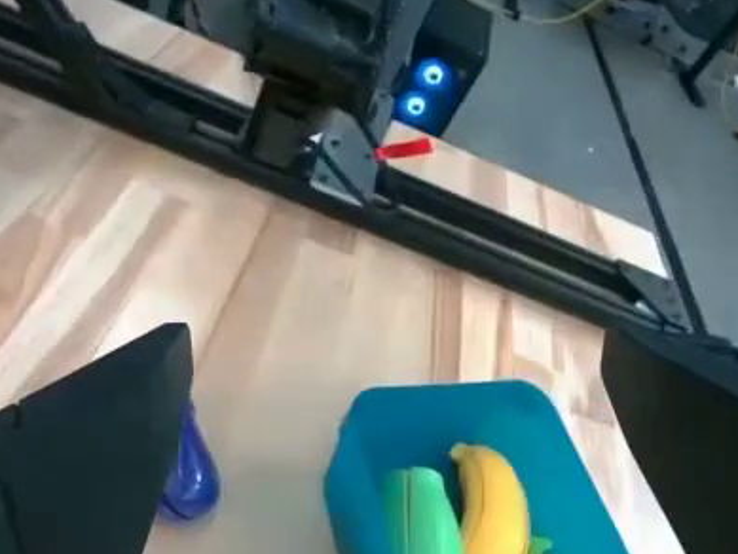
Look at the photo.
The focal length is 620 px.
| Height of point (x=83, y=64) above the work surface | 1.6 in |
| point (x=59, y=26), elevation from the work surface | 2.5 in |
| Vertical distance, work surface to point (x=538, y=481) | 1.4 in |
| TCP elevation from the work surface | 9.2 in |
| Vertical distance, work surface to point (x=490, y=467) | 1.3 in |
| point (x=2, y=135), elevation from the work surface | 0.0 in |
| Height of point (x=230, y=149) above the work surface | 0.7 in |
